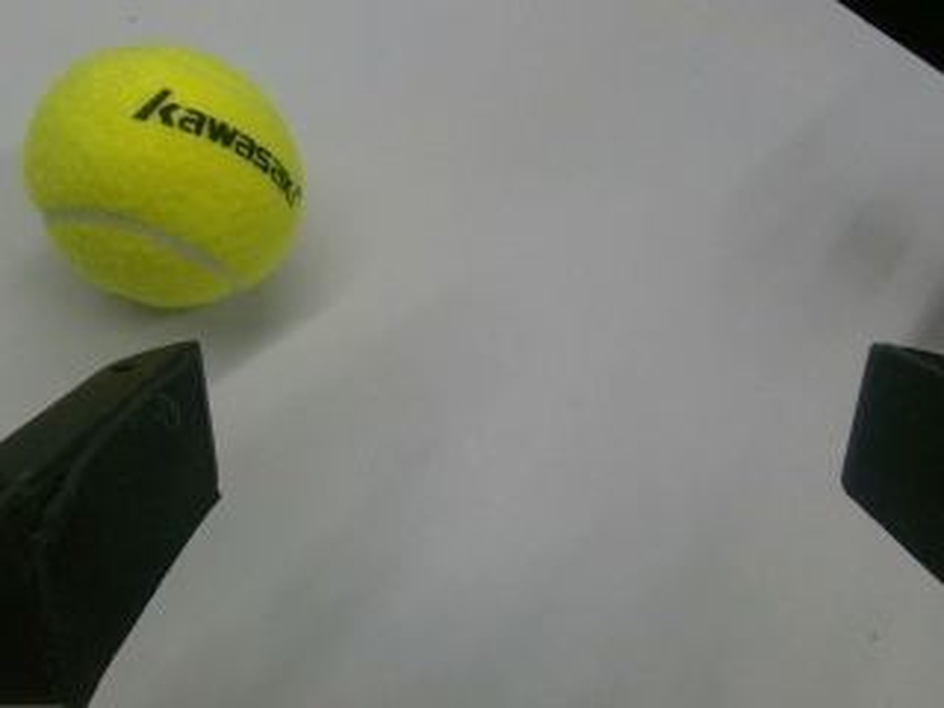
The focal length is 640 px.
the ball depth: 14.1 cm
the ball width estimate: 6.2 cm
